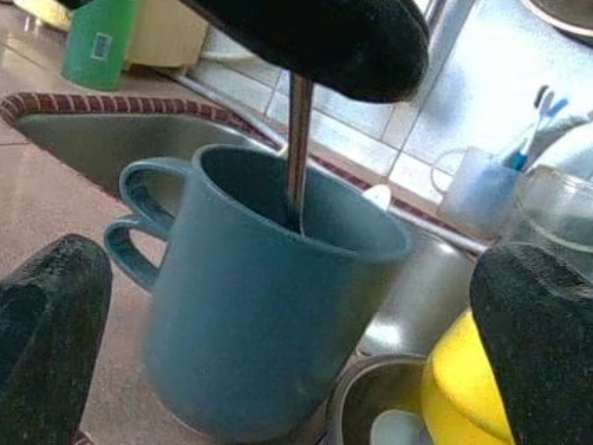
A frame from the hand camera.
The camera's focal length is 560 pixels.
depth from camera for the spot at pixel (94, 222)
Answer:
32.9 centimeters
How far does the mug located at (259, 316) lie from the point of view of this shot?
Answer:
18.7 centimeters
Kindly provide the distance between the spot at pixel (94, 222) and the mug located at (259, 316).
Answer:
18.2 centimeters
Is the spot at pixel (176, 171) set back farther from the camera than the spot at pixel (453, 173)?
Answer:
nope
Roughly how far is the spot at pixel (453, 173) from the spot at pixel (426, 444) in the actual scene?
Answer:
50.8 centimeters
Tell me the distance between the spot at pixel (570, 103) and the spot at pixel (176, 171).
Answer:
45.6 centimeters
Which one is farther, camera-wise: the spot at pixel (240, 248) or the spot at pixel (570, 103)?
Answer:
the spot at pixel (570, 103)
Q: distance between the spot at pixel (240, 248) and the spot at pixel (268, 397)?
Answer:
6.1 centimeters
